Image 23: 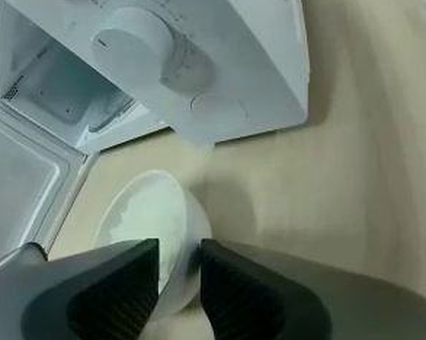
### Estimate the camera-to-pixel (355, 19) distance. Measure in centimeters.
Depth: 15.0 cm.

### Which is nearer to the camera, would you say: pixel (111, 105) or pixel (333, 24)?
Pixel (333, 24), by the look of it.

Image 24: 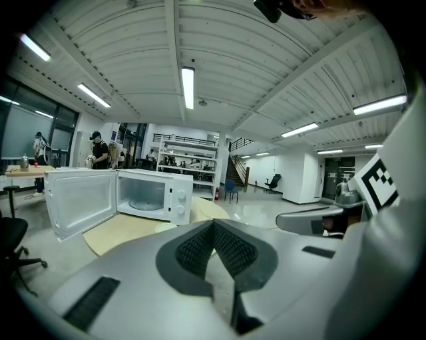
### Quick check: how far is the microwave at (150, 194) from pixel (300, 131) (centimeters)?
About 357.9 cm apart.

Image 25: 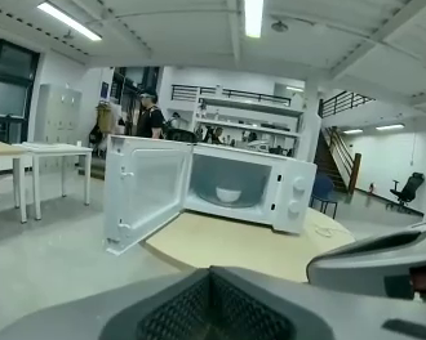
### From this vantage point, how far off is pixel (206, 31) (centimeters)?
Maybe 288.0 cm.

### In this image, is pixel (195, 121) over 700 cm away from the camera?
No

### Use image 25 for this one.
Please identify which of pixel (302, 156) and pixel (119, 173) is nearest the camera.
Pixel (119, 173) is closer to the camera.

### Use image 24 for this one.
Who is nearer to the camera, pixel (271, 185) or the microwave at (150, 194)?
Pretty sure it's the microwave at (150, 194).

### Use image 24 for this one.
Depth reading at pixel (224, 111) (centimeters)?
I'd estimate 286.5 cm.

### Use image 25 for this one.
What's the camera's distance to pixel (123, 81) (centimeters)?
504.4 cm from the camera.

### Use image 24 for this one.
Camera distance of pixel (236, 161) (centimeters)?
About 522.2 cm.

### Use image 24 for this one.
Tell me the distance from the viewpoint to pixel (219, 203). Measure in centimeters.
The depth is 310.0 cm.

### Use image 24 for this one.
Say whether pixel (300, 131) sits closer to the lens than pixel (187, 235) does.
No

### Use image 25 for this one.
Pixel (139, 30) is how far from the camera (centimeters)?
Roughly 292.3 cm from the viewpoint.

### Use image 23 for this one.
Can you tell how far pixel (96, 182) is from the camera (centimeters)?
36.1 cm.

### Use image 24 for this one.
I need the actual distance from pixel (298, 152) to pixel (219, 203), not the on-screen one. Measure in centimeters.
About 426.9 cm apart.

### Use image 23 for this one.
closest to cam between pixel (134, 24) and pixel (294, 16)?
Pixel (134, 24) is in front.

